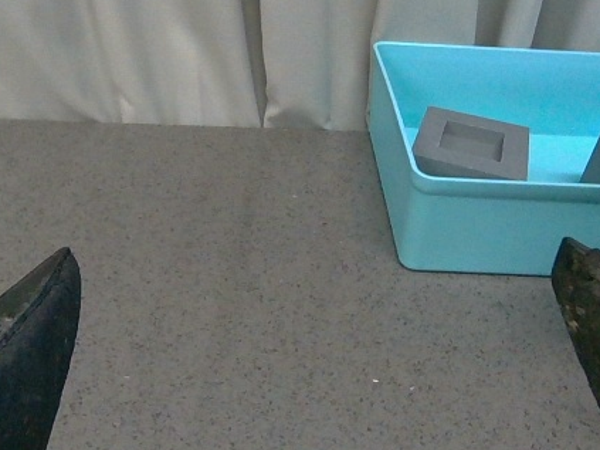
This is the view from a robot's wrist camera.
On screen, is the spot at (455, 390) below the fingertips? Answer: yes
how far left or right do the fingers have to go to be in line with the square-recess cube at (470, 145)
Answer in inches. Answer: 7.0 inches to the right
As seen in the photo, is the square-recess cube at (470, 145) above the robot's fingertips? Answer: yes
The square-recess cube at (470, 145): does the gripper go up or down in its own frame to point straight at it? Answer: down
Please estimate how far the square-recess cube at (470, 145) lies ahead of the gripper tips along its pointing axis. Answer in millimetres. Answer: 351 millimetres
